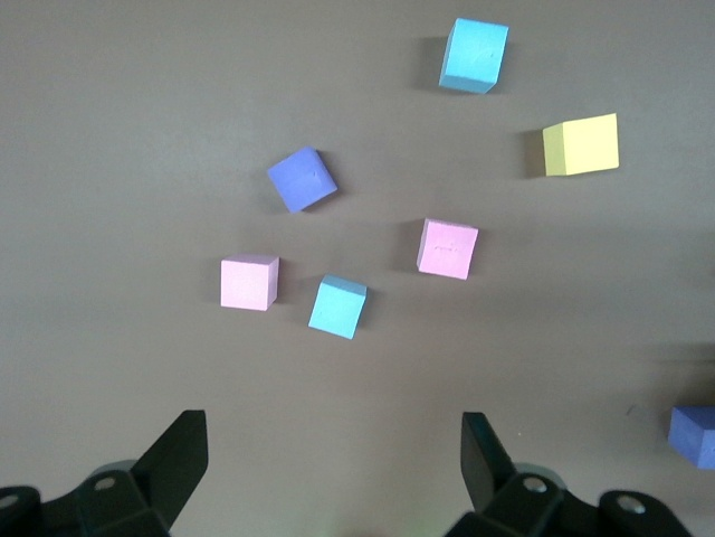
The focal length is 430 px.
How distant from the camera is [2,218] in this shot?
60.8 centimetres

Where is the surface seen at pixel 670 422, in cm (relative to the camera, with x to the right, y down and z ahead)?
(45.3, 21.8, 62.7)

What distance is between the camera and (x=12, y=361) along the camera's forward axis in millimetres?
652

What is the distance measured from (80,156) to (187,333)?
0.284 m

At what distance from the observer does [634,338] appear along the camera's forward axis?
60.5 cm

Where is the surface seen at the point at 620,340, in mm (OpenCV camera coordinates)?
(366, 95, 607)

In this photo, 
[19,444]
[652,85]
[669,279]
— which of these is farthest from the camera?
[19,444]

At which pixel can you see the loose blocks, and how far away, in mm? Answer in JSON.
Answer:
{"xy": [447, 247], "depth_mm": 532}

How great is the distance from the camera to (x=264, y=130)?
0.571 metres

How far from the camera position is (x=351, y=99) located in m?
0.559

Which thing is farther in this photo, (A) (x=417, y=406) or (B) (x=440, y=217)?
(A) (x=417, y=406)

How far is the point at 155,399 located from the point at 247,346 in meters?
0.172

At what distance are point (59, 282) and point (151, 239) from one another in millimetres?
156

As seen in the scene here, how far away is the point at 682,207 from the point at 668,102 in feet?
0.447

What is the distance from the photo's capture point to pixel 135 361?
0.644m

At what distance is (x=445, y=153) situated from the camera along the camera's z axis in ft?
1.862

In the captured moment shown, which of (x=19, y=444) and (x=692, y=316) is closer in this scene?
(x=692, y=316)

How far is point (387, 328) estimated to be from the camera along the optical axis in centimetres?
61.8
